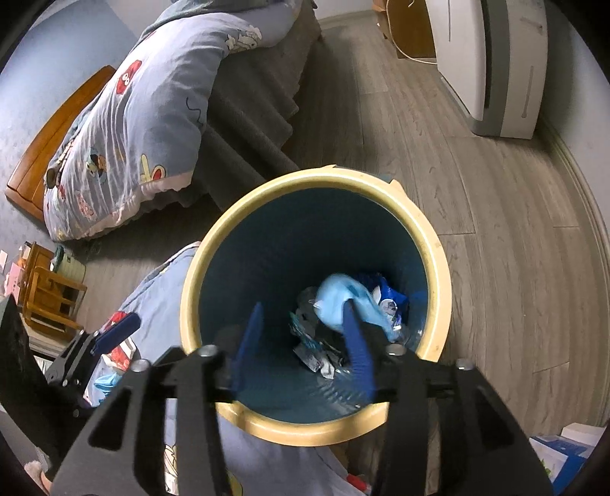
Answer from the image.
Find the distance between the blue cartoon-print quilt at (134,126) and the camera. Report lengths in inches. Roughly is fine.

It's roughly 9 inches from the lens.

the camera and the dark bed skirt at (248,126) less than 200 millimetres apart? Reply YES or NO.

NO

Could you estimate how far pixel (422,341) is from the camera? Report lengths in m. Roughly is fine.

0.14 metres.

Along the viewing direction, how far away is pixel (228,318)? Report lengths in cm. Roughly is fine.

Close to 27 centimetres.

